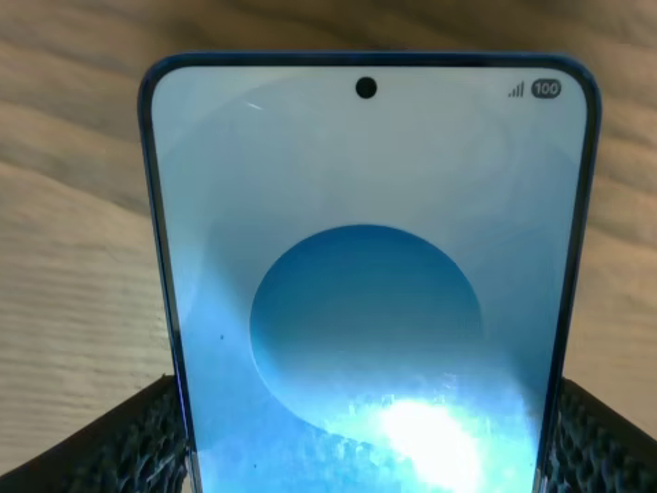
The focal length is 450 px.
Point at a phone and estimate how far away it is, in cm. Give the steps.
Pixel: (370, 177)
Edges: (162, 272), (576, 272)
Size in pixels = 576 - 162 = 414 px
True size ~ 7.2 cm
Depth = focal length * true size / size in pixels = 450 * 7.2 / 414 = 7.8 cm
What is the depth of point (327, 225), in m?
0.07
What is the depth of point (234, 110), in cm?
6.8
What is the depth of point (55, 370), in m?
0.12
